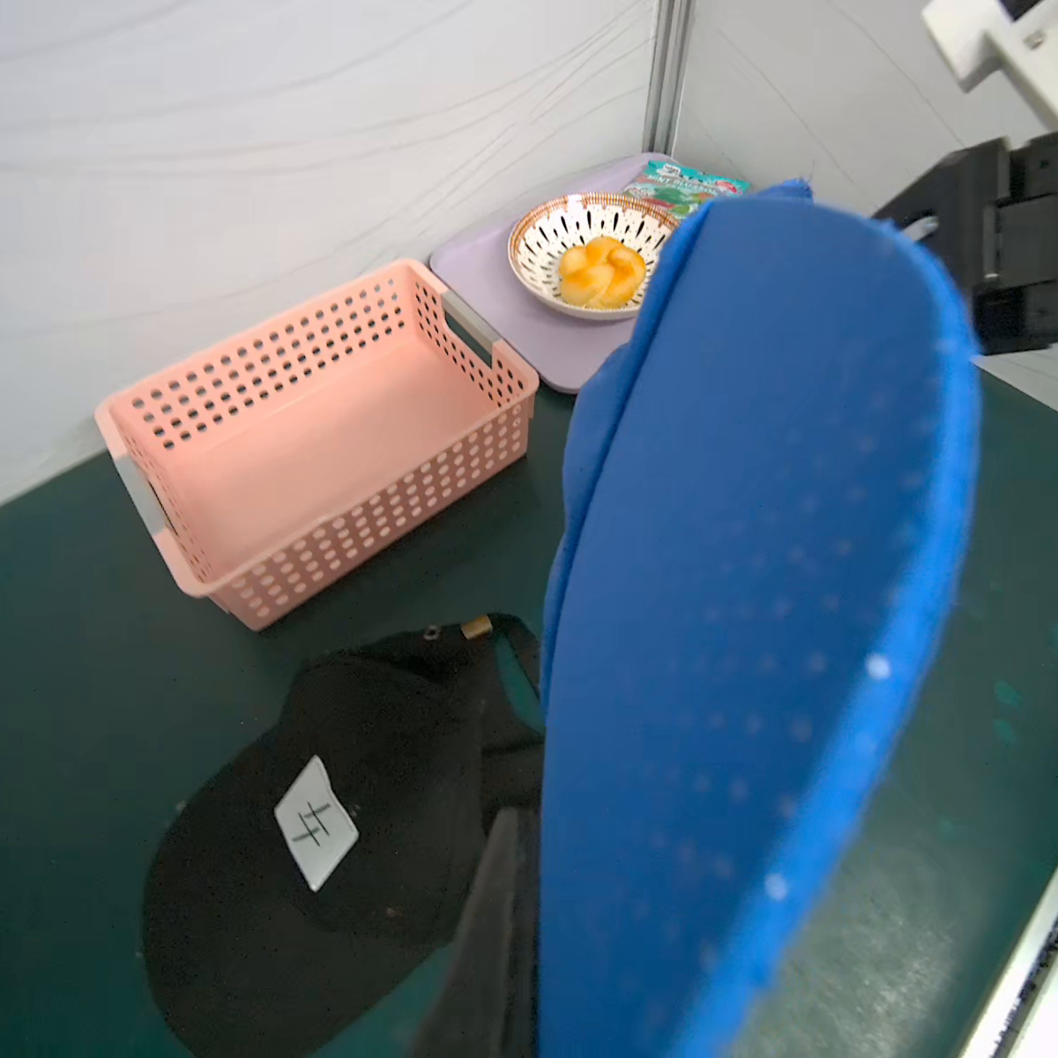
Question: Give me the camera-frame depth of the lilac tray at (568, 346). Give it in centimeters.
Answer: 60.1

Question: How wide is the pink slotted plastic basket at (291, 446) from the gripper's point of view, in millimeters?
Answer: 290

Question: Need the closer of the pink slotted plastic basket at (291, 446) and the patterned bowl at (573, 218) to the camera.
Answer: pink slotted plastic basket

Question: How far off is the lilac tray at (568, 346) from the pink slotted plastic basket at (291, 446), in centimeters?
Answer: 27.9

